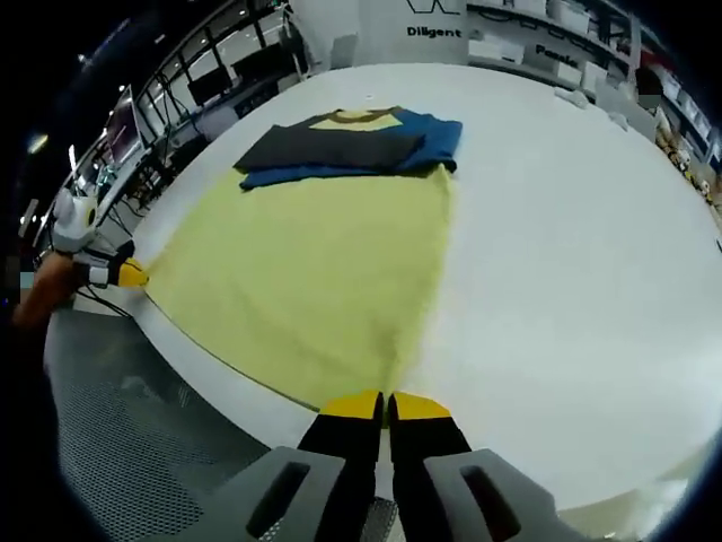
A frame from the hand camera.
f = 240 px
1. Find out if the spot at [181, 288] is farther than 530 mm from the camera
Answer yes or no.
no
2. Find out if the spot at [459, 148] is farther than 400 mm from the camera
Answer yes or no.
no
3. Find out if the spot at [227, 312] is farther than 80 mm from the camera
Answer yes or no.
yes
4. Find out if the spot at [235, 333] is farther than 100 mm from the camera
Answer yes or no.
yes
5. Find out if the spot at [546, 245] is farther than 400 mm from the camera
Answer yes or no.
no
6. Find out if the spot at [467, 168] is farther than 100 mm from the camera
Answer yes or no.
yes
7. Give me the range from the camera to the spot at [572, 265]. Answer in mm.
154 mm
